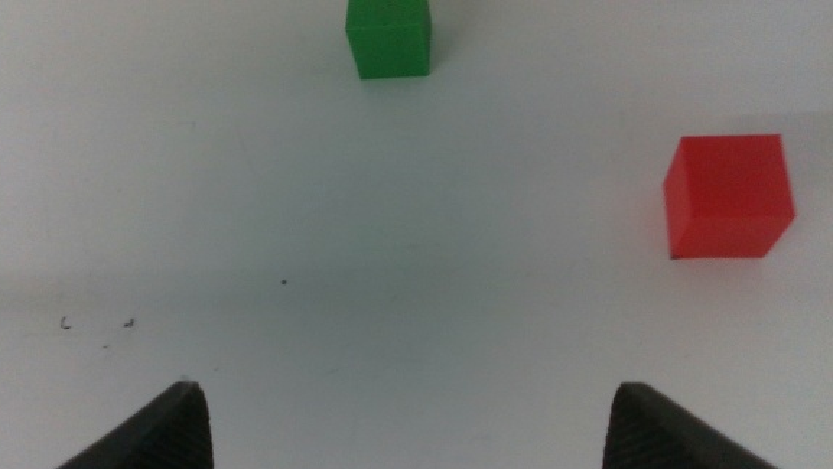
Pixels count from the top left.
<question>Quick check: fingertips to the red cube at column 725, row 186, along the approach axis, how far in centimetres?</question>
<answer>23 cm</answer>
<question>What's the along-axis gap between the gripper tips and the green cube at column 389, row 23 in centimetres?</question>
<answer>35 cm</answer>
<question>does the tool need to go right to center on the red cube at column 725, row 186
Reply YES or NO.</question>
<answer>YES</answer>
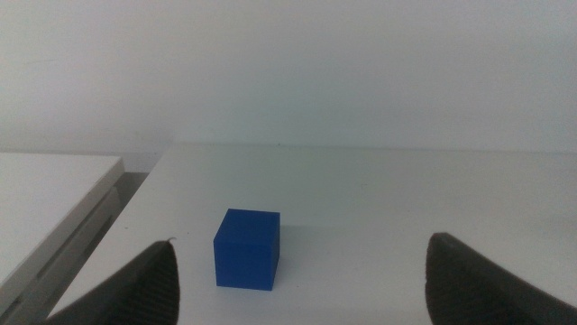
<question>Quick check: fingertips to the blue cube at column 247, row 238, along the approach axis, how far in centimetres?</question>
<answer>20 cm</answer>
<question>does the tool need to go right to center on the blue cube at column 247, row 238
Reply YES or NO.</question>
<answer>NO</answer>
